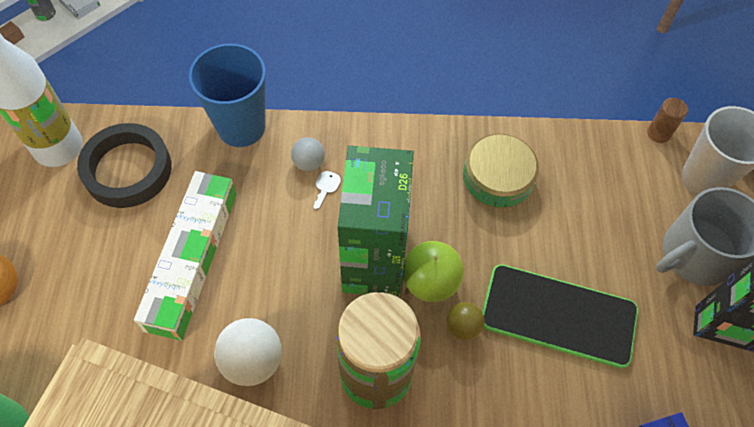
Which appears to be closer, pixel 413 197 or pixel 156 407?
pixel 156 407

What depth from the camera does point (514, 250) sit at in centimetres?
81.5

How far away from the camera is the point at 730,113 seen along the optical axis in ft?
2.628

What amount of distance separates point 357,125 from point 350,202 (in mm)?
254

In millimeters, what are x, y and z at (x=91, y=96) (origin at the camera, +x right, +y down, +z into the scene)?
(-703, -287, 1764)

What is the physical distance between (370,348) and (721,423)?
38.8 centimetres

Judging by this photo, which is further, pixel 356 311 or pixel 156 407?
pixel 356 311

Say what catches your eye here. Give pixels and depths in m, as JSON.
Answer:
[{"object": "can", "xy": [501, 170], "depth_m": 0.824}, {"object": "jar", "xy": [377, 350], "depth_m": 0.609}]

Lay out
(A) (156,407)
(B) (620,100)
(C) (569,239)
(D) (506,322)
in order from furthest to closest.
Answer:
(B) (620,100), (C) (569,239), (D) (506,322), (A) (156,407)

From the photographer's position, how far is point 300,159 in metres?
0.830

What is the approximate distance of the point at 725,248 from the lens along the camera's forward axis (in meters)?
0.817

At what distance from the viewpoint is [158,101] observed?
5.774 ft

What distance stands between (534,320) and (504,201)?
0.141 meters

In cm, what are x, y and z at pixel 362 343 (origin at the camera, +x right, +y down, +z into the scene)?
(-1.3, 11.1, 61.2)

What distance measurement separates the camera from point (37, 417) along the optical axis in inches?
20.27

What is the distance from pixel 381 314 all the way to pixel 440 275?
0.131 meters

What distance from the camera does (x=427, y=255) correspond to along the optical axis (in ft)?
2.446

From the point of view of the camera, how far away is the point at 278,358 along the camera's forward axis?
713 millimetres
